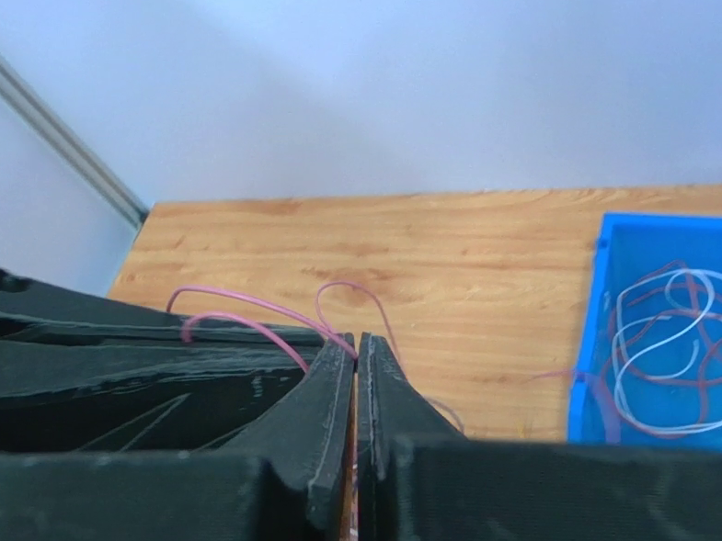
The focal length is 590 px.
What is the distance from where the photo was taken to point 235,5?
0.627 metres

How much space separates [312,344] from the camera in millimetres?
154

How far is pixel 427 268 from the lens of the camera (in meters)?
0.740

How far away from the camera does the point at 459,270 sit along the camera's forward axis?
0.722 meters

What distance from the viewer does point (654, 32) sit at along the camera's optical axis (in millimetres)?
537

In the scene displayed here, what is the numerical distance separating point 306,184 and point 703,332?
21.02 inches

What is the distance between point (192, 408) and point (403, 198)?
2.284 ft

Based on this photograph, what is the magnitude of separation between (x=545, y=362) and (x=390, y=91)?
0.343m

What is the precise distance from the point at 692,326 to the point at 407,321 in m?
0.296

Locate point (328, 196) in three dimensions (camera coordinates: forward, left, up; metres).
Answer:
(0.875, 0.048, 0.109)

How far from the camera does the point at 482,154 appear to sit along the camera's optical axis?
723mm

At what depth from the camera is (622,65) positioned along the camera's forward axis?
57.4 cm

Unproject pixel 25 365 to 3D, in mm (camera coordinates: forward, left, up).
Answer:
(123, 71, -20)

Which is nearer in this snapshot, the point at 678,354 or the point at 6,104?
the point at 678,354

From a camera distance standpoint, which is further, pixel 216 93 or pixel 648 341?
pixel 216 93

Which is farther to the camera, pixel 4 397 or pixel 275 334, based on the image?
pixel 275 334

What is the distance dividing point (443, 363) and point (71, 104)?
0.634 metres

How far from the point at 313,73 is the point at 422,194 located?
0.746 feet

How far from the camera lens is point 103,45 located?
72.6 cm

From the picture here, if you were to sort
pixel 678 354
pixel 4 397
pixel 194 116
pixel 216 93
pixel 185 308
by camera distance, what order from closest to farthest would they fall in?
pixel 4 397 < pixel 678 354 < pixel 216 93 < pixel 194 116 < pixel 185 308

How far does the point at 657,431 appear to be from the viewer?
540mm

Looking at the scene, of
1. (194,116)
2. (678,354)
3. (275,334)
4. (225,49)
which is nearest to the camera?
(275,334)

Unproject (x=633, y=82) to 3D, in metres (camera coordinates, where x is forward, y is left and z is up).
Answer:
(0.587, -0.268, 0.185)
